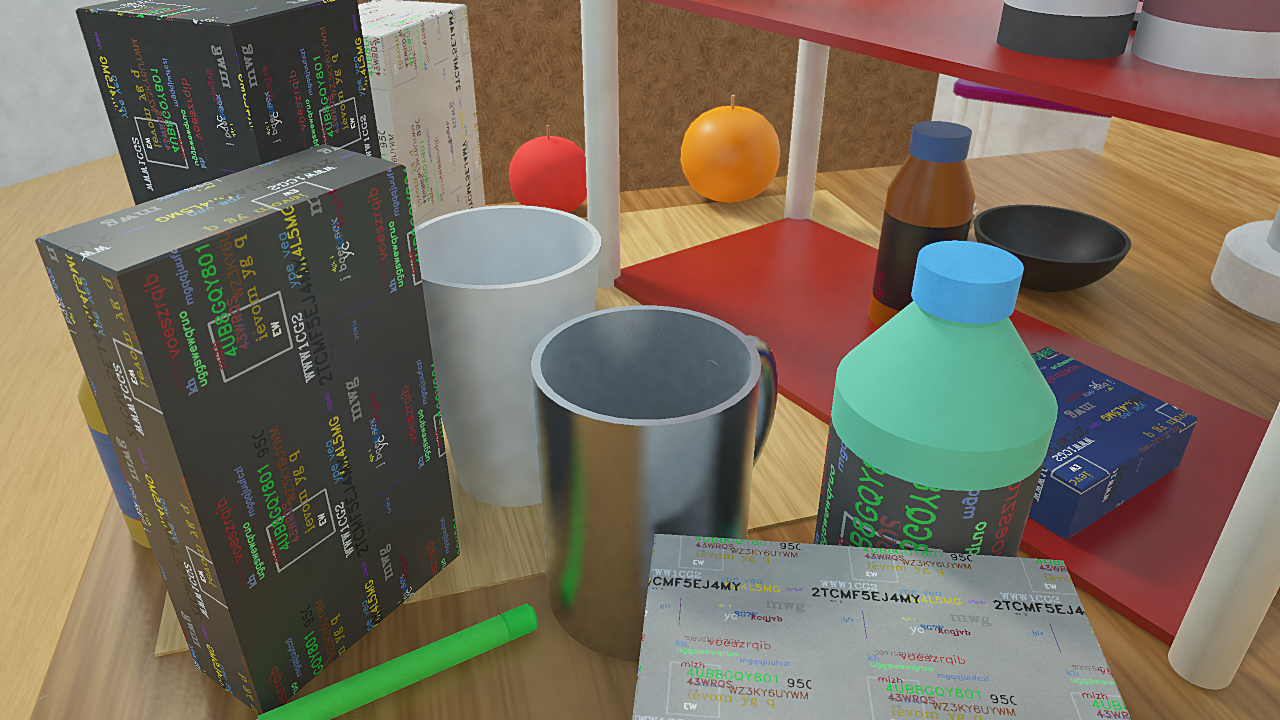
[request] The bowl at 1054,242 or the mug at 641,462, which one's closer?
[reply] mug
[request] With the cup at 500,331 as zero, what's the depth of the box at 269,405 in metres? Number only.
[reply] -0.072
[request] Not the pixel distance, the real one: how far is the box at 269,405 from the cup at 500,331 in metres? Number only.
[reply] 0.095
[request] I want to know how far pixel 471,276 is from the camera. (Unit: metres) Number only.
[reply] 0.400
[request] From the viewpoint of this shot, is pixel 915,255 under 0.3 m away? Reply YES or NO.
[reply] NO
